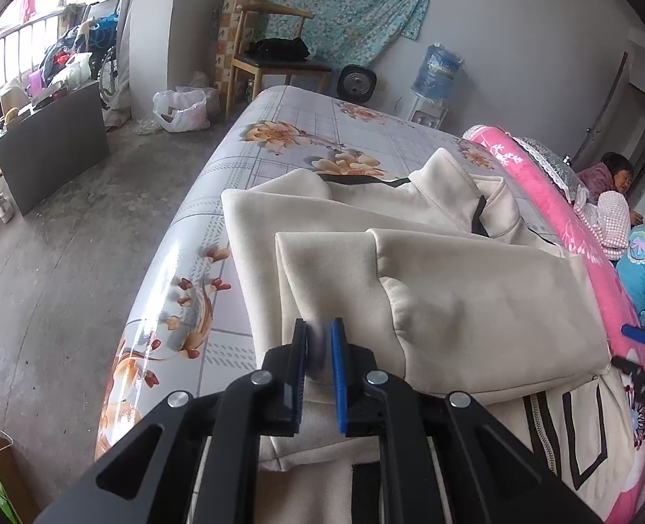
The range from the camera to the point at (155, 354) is 13 centimetres.
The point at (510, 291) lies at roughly 22 centimetres from the camera.
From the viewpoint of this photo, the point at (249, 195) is 19 centimetres away.
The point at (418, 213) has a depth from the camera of 27 centimetres.
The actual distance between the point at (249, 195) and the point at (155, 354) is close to 13 centimetres.
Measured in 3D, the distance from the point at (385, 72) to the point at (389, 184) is 176 centimetres.
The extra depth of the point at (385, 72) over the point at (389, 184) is 121 centimetres.
